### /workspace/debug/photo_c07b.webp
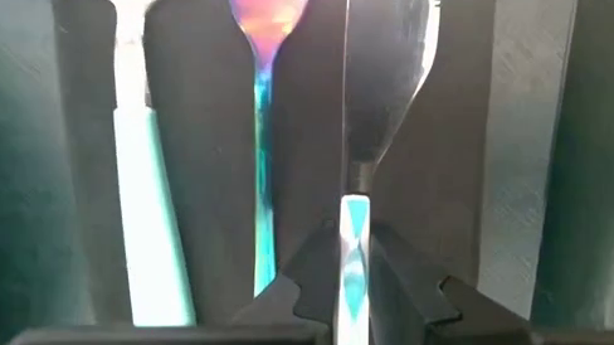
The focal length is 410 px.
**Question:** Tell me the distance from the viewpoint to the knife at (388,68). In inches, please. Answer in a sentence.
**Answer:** It's roughly 4.1 in from the lens.

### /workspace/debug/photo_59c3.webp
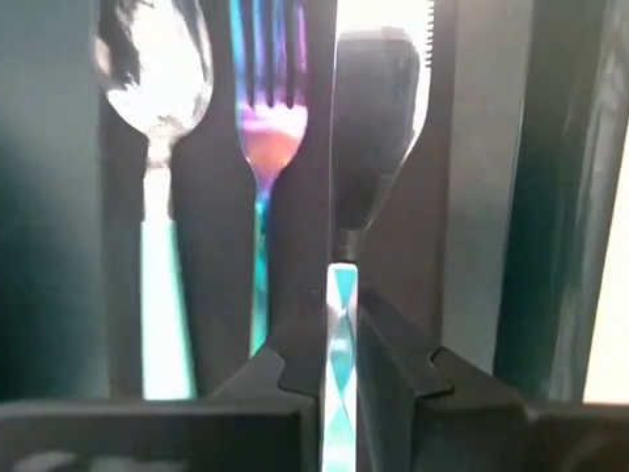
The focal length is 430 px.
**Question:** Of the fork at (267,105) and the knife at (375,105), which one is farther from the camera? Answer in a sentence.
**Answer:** The fork is further away.

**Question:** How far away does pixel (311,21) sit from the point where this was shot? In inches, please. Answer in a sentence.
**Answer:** It's roughly 5.4 in from the lens.

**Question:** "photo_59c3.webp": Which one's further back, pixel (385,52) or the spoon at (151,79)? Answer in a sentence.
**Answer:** The spoon at (151,79) is further.

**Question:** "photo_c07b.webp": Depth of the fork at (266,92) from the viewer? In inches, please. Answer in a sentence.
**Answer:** The depth is 4.6 in.

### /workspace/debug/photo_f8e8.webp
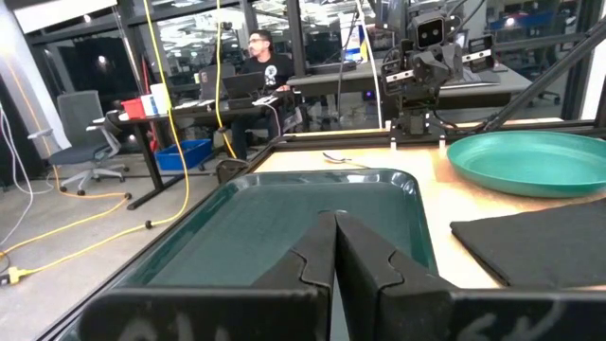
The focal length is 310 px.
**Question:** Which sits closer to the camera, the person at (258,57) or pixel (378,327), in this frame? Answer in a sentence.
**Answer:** The closer one is pixel (378,327).

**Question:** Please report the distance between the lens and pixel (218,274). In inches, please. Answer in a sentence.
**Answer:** Its depth is about 14.3 in.

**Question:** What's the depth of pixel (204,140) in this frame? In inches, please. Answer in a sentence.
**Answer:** It's 141.1 in away.

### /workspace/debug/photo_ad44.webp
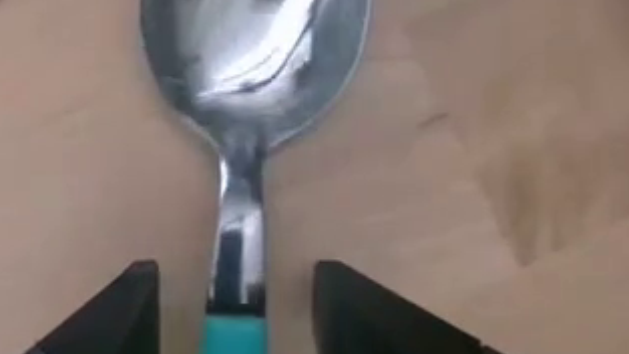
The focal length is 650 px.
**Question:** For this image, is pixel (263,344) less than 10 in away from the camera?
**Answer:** yes

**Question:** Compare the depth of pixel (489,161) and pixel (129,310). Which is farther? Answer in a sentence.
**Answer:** Pixel (489,161) lies farther out.

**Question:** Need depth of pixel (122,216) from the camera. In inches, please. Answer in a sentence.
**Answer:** That's 4.3 in.

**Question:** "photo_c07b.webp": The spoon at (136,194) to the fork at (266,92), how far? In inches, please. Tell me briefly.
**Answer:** Best guess: 1.9 in.

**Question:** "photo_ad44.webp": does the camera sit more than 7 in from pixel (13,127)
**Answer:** no

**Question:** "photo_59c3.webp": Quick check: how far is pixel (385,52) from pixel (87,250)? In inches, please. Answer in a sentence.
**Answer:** It comes to 5.2 in.

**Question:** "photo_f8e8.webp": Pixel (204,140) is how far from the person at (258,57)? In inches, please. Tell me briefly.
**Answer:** Approximately 55.2 in.

